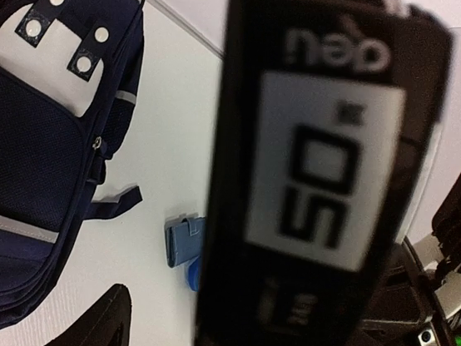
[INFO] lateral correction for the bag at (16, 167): Left.
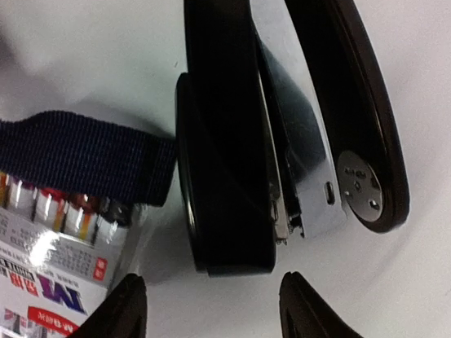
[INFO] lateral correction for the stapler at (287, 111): Right.
